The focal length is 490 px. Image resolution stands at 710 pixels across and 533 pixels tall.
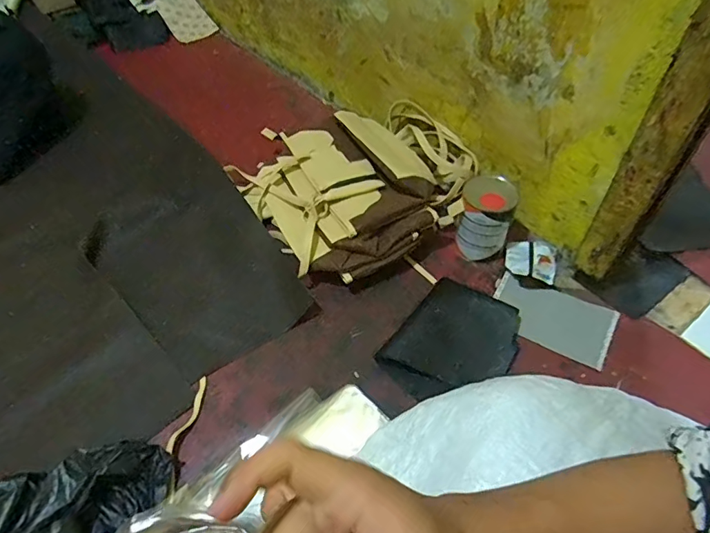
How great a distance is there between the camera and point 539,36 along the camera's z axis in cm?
79.7

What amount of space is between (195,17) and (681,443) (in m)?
1.97

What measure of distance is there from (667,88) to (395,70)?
0.66m

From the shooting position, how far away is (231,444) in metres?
0.75

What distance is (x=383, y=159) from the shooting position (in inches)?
39.21

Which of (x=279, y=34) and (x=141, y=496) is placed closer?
(x=141, y=496)

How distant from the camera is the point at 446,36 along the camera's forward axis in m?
0.96

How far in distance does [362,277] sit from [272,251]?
0.19 metres

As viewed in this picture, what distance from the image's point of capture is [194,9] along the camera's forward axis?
1.80m

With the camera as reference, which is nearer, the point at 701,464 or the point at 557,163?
the point at 701,464

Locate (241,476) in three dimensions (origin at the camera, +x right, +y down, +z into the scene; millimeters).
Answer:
(-47, 87, 202)

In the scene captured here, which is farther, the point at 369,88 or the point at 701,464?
the point at 369,88

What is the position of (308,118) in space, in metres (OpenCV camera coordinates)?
(-0.127, -0.400, 1.321)

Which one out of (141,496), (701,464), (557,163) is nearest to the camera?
(701,464)

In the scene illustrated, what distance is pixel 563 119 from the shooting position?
0.83 m

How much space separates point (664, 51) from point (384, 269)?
21.25 inches

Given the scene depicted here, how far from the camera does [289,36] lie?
4.824ft

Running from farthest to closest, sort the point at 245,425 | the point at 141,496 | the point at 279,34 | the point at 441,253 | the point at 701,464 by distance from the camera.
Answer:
the point at 279,34 → the point at 441,253 → the point at 245,425 → the point at 141,496 → the point at 701,464

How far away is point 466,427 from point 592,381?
34.7 cm

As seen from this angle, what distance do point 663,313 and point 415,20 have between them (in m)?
0.76

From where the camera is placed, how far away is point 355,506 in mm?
211

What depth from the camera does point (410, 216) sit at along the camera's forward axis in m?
0.94

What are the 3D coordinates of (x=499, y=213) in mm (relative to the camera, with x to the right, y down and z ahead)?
(259, -95, 874)
